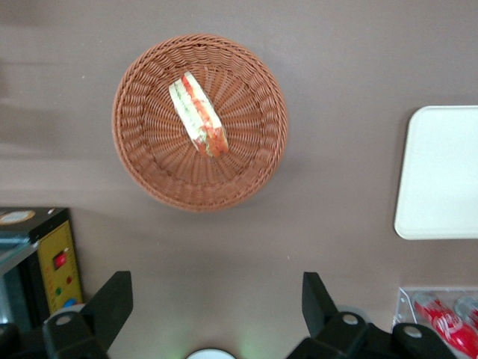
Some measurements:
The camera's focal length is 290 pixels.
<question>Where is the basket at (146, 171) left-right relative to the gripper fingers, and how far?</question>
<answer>15.7 cm to the left</answer>
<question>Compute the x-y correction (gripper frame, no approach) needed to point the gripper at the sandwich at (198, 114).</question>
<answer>5.0 cm to the left, then 10.8 cm up</answer>
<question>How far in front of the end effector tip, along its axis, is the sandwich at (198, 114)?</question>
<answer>29.2 cm</answer>
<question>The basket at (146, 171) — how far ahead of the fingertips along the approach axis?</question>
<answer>36.8 cm</answer>
